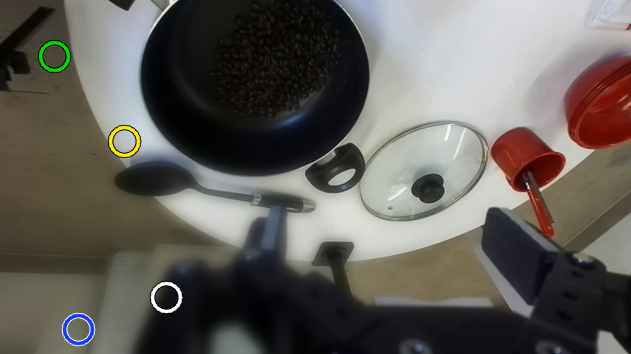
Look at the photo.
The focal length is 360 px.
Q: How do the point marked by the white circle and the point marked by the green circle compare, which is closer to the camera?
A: The point marked by the white circle.
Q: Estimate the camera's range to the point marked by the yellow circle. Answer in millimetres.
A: 536 millimetres.
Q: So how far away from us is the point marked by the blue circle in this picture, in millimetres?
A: 1678 millimetres.
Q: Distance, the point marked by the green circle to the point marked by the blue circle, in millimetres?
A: 1235 millimetres.
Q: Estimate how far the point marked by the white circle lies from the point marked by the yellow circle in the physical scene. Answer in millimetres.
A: 511 millimetres.
